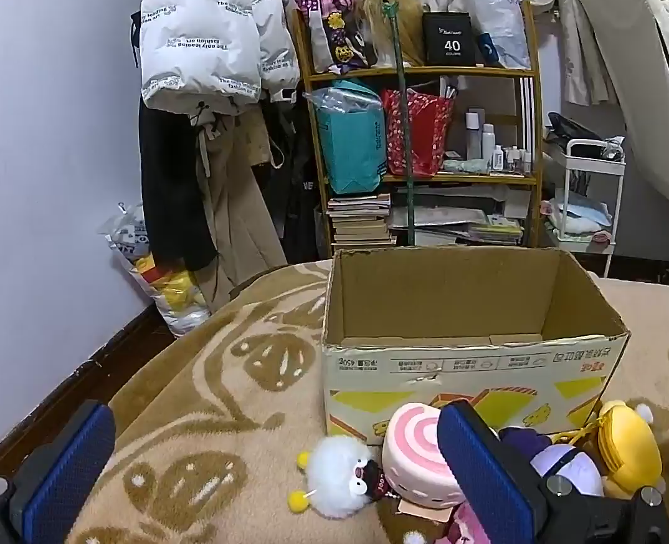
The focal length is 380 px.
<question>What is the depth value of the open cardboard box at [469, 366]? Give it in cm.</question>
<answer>24.6 centimeters.</answer>
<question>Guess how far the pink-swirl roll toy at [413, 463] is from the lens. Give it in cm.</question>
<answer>21.7 centimeters.</answer>
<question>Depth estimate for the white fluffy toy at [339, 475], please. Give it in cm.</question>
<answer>23.6 centimeters.</answer>
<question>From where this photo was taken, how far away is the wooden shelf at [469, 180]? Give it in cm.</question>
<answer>107.2 centimeters.</answer>
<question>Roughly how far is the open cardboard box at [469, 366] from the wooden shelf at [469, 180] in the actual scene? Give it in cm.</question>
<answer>94.3 centimeters.</answer>
